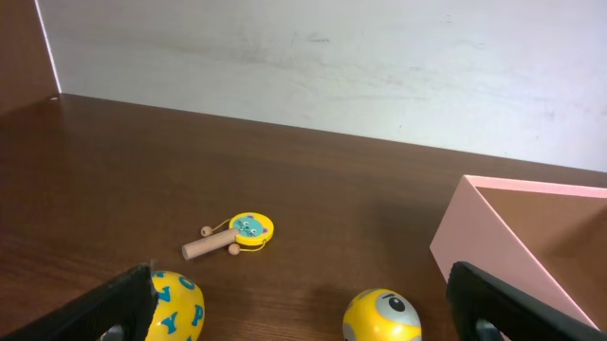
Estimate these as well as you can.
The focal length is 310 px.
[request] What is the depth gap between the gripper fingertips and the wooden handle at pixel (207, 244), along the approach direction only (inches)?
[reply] Close to 6.8 in.
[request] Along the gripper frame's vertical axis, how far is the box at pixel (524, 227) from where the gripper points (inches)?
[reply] The up/down move of the end effector in its own frame that lines it up with the box at pixel (524, 227) is 5.5 in down.
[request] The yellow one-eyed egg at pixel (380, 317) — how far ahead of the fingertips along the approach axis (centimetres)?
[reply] Something like 7.8 cm.
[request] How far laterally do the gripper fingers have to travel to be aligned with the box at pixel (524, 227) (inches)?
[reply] My estimate is 9.9 in right.
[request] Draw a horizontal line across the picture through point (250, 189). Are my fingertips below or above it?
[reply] In the picture, the fingertips are below point (250, 189).
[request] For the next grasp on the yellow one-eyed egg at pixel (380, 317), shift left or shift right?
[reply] Hmm, right.
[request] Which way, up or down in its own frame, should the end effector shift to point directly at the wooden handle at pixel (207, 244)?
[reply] For pointing at the wooden handle at pixel (207, 244), the required vertical shift in the tool frame is down.
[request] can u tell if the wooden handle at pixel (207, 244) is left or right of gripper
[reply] From what I can see, left.
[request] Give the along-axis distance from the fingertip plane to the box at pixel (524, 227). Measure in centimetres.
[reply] That'd be 21.6 cm.
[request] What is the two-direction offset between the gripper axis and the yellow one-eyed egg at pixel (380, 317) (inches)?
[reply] Move the gripper 2.1 in right and 4.6 in down.
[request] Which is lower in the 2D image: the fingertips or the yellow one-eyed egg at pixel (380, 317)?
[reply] The yellow one-eyed egg at pixel (380, 317) is lower in the 2D image.
